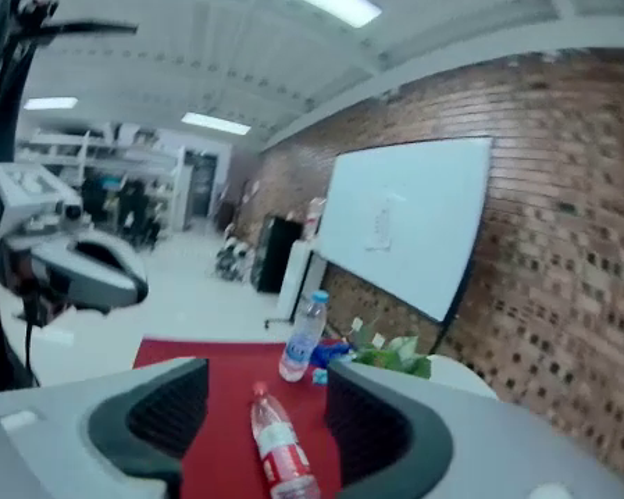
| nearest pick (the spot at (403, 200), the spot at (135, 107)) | spot at (403, 200) |
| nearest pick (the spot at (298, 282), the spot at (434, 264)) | spot at (434, 264) |
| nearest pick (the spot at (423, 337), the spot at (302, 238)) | spot at (423, 337) |
